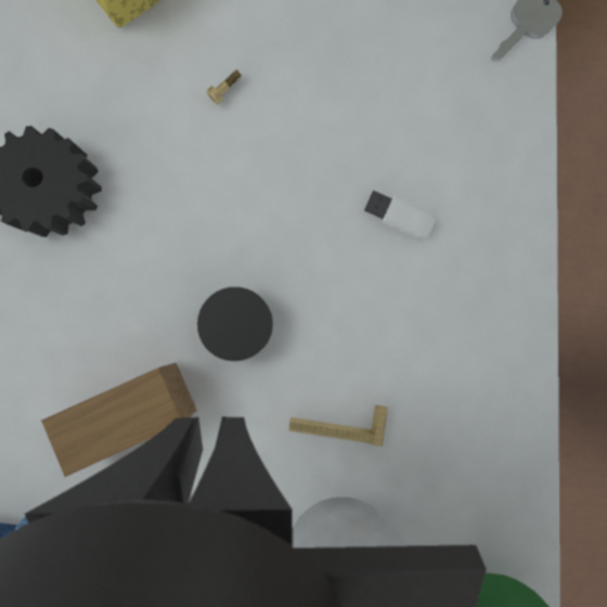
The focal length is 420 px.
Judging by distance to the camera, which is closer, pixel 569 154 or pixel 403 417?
pixel 403 417

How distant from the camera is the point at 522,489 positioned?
234mm

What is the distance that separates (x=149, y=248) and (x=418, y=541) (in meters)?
0.22

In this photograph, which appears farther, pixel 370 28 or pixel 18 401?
pixel 370 28

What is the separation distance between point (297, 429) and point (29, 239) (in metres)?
0.18

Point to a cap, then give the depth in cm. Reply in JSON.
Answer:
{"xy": [234, 323], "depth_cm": 21.7}

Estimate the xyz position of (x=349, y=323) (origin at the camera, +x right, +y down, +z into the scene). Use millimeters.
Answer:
(26, 11, 236)

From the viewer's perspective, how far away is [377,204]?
0.770ft

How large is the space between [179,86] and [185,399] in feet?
0.58

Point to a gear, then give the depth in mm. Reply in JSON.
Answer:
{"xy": [56, 188], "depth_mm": 217}

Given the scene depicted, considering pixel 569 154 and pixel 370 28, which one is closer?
pixel 370 28

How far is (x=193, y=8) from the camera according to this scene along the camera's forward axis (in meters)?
0.24

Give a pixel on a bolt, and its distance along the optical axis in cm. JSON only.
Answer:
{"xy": [222, 87], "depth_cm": 23.4}

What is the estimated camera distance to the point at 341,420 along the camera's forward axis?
23.2 centimetres

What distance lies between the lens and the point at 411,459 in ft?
0.76

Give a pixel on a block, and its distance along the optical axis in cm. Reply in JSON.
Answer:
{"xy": [118, 418], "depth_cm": 19.6}

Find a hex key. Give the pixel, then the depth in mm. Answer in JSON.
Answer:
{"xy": [345, 430], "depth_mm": 225}

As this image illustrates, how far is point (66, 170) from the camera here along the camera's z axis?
217 mm

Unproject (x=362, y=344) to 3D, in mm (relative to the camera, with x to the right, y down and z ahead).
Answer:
(33, 23, 235)

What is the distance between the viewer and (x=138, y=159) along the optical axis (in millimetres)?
237

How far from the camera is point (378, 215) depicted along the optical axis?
0.770 ft

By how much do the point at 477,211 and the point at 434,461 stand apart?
0.14 meters
